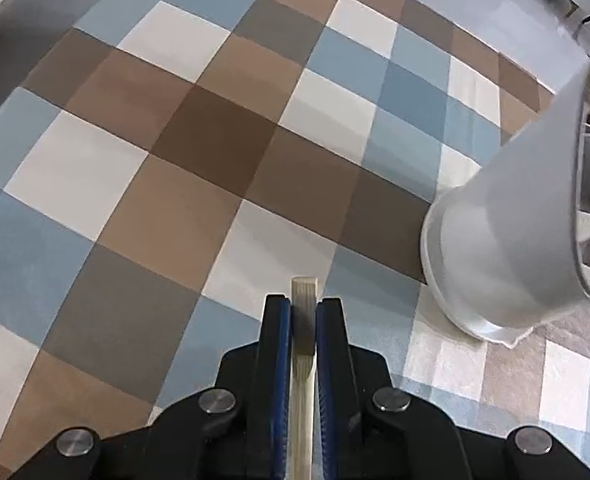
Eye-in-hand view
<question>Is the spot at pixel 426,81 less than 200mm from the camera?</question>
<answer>No.</answer>
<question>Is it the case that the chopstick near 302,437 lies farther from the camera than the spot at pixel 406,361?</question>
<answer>No.</answer>
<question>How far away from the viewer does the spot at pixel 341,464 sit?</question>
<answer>70mm.</answer>
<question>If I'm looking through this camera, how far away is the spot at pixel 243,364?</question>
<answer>99mm.</answer>
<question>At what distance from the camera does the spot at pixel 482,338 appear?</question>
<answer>265mm.</answer>
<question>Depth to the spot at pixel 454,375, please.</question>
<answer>263mm.</answer>
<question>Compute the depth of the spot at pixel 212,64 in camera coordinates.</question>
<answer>289mm.</answer>
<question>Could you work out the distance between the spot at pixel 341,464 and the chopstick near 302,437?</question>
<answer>54mm.</answer>
